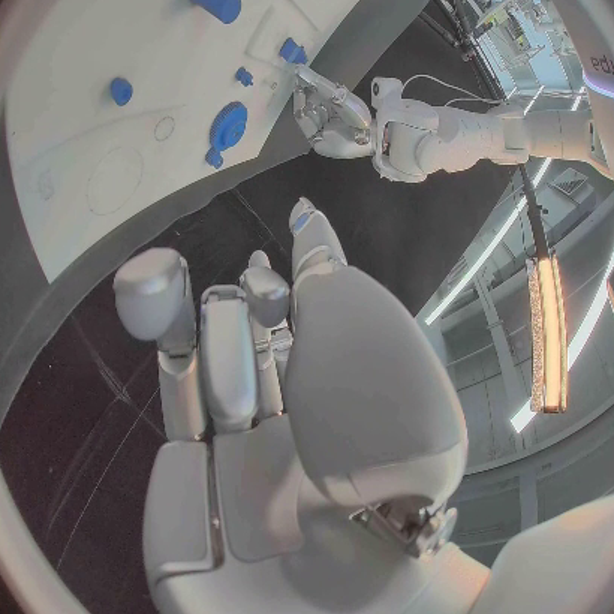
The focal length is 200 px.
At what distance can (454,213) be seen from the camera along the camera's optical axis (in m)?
0.919

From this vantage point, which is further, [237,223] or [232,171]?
[237,223]

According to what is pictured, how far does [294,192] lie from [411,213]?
64.2 centimetres

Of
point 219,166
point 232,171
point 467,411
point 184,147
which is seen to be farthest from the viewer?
point 467,411

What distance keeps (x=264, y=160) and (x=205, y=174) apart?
8.71 inches

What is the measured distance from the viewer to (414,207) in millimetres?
943

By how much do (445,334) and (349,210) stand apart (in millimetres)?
2619

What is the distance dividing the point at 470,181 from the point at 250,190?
4.153 ft

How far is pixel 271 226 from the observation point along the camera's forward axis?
1.097 m

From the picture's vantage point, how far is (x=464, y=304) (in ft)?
8.143

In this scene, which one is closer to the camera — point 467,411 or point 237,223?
point 237,223

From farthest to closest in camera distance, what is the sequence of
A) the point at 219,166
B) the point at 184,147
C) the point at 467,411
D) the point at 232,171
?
the point at 467,411
the point at 232,171
the point at 219,166
the point at 184,147

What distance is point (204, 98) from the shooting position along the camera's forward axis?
0.503 feet

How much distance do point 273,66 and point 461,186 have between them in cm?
117.2

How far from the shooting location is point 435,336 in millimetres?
2462

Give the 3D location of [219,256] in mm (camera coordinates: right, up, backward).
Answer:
(-396, 176, -854)

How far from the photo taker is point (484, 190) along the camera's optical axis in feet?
2.756

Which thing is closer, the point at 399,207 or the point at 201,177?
the point at 201,177

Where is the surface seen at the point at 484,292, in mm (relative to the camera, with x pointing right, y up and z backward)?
(2348, 112, -2049)

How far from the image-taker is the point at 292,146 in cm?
54.0

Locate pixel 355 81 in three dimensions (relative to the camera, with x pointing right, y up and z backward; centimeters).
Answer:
(15.3, 59.1, -48.6)

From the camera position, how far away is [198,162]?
23.0cm

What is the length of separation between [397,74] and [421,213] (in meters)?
0.622
